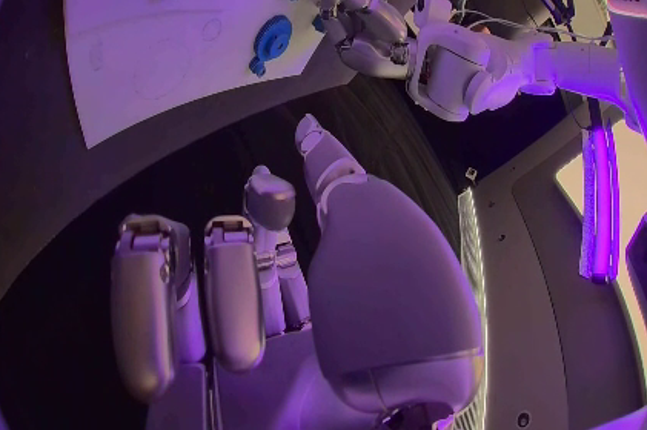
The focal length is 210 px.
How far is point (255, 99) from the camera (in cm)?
35.6
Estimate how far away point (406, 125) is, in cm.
190.9
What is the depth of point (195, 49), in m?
0.170
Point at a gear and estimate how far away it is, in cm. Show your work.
Position in the image: (272, 42)
Edge pixels: (257, 56), (290, 23)
Size in the image = √((290 − 257)² + (56 − 23)²) = 47 px
Actual size ≈ 5.8 cm
Depth = focal length × actual size ÷ size in the image = 210 × 5.8 ÷ 47 = 25.9 cm
